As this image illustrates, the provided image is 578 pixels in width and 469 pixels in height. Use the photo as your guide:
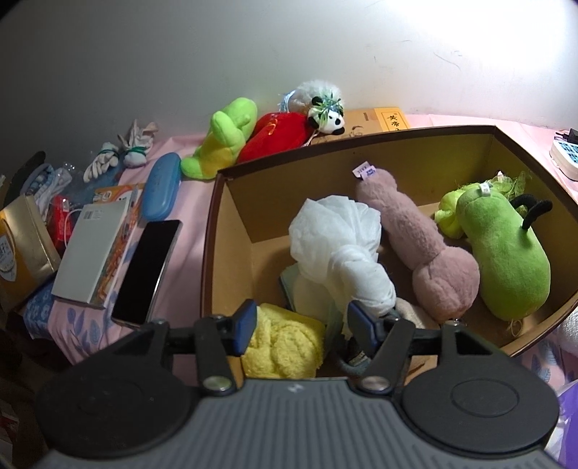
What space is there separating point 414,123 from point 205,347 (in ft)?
1.73

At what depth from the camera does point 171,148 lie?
557 millimetres

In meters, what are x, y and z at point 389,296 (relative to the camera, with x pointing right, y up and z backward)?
(0.058, -0.036, -0.163)

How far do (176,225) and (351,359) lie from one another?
0.31 metres

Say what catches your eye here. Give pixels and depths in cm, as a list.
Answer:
- green pear-shaped toy [506,252]: 17.4 cm
- pink fuzzy toy [419,235]: 20.0 cm
- panda [331,119]: 42.8 cm
- lime green toy [220,141]: 39.7 cm
- yellow plush [284,346]: 17.7 cm
- red toy [278,135]: 40.6 cm

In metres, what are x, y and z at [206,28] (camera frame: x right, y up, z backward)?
(-0.177, 0.410, -0.379)

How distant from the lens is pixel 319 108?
1.372 ft

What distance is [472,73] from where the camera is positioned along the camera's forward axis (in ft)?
1.25

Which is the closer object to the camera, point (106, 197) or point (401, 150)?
point (401, 150)

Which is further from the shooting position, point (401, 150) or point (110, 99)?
point (110, 99)

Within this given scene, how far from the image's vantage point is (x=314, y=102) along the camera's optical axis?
1.379 feet

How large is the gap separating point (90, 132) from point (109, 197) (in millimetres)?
320

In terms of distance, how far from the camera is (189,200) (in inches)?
16.38

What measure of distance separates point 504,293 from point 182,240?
15.31 inches

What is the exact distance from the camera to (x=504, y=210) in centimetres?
19.1

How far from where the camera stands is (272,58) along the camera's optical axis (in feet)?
1.42

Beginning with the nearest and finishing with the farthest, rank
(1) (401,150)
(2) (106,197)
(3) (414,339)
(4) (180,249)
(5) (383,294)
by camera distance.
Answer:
(3) (414,339) < (5) (383,294) < (1) (401,150) < (4) (180,249) < (2) (106,197)

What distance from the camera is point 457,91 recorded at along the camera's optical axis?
422 millimetres
